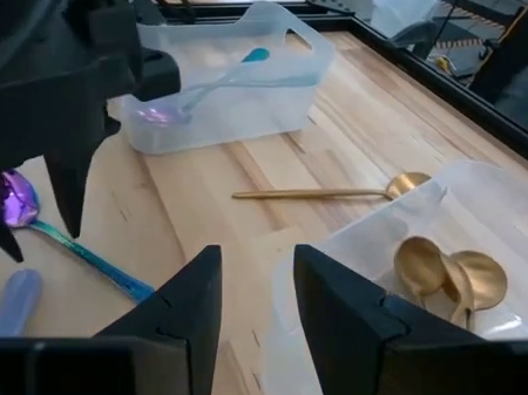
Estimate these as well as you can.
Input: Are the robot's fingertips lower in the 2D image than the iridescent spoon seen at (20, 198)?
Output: Yes
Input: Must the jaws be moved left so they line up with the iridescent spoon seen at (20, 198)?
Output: Yes
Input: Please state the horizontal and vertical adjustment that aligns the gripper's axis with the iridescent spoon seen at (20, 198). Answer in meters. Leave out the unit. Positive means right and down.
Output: -0.150, 0.037
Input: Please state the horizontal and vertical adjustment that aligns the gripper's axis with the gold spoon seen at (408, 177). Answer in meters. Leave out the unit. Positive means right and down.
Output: 0.148, 0.049
